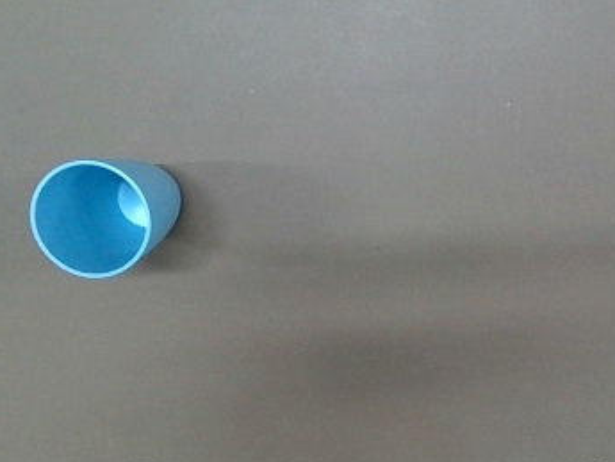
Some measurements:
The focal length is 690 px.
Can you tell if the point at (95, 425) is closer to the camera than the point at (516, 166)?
No.

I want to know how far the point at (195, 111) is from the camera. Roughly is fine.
56 cm from the camera.

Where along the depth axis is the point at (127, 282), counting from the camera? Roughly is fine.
60 cm.

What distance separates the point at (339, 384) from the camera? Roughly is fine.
The depth is 60 cm.

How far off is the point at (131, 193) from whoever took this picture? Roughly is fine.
Maybe 57 cm.

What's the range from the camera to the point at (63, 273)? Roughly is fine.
Looks like 61 cm.

